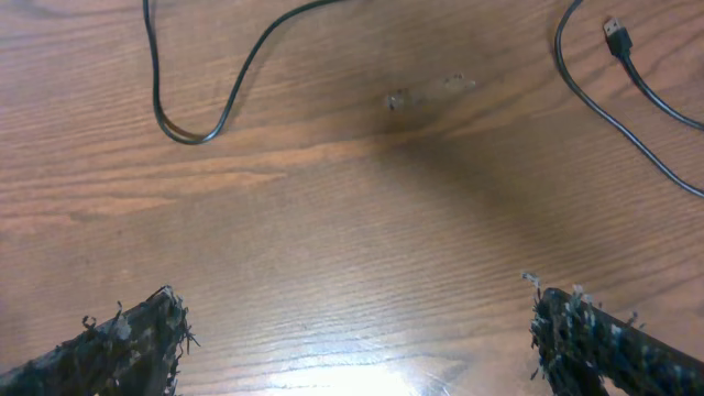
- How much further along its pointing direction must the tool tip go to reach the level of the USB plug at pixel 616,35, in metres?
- Approximately 0.259 metres.
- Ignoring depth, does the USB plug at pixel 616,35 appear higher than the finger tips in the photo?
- Yes.
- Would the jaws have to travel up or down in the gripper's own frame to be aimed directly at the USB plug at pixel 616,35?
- Shift up.
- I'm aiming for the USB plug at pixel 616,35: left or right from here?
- Going by the photo, right.
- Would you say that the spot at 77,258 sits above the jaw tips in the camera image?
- Yes.
